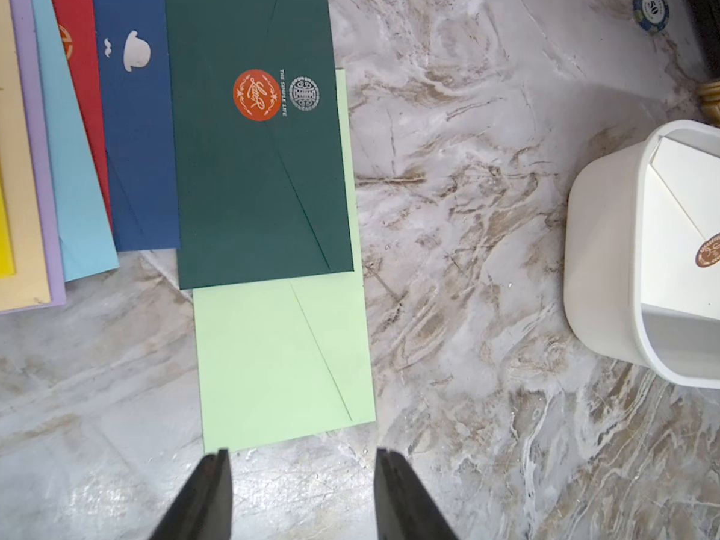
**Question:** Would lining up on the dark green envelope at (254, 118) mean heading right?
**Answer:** No.

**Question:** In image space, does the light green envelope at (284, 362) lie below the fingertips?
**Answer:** No.

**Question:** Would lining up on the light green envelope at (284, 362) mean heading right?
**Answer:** No.

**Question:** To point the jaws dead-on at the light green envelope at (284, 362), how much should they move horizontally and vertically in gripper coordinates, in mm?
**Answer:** The gripper should go 13 mm left and 90 mm down.

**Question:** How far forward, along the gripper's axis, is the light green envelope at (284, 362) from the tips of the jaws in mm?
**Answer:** It's 131 mm.

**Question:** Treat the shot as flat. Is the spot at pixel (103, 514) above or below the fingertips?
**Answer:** In the shot, the spot at pixel (103, 514) is below the fingertips.

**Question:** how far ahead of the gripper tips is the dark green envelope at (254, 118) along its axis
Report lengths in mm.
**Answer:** 197 mm forward.

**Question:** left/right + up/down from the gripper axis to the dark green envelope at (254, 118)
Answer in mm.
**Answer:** The alignment correction needed for the dark green envelope at (254, 118) in the gripper's own frame is 32 mm left and 37 mm up.

